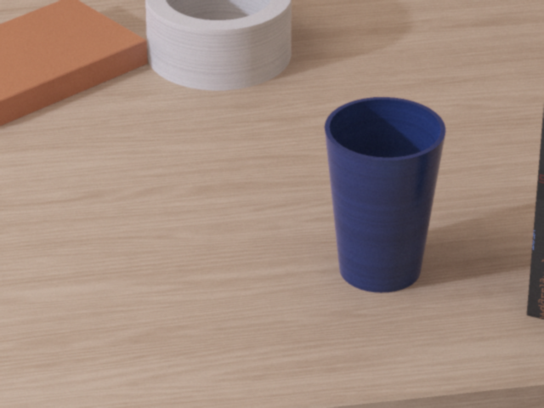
I need to know if the spot at 392,138 is closer than 2.1 metres to the camera. Return a boolean.

true

What distance is the cup seen at 382,188 from the camera at?

1.30 metres

Work out how far the spot at 184,155 is from the camera's viewpoint.

1.48 metres

How far away does the spot at 354,398 sit from the point where this was shot?

1.27 metres

The cup seen at 382,188 from the spot at 184,155, distance?

0.22 metres

